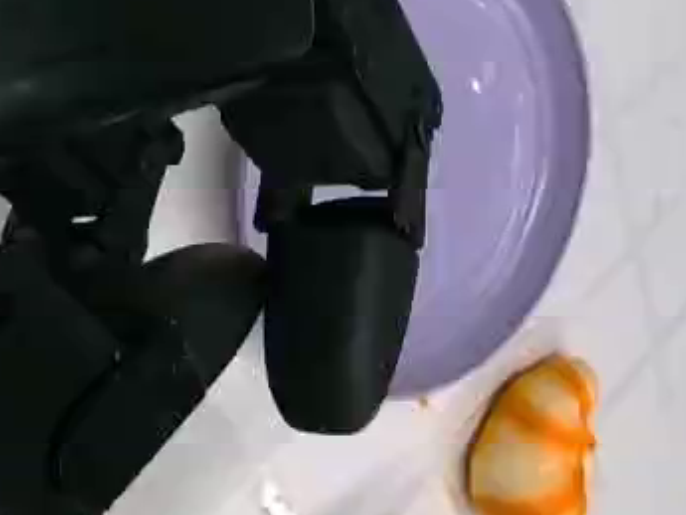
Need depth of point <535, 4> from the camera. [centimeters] 35.2cm
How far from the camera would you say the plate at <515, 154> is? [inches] 15.1in
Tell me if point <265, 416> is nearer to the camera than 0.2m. no
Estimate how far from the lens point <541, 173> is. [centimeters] 38.9cm
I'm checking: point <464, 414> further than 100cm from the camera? no
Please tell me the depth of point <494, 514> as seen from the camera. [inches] 16.3in
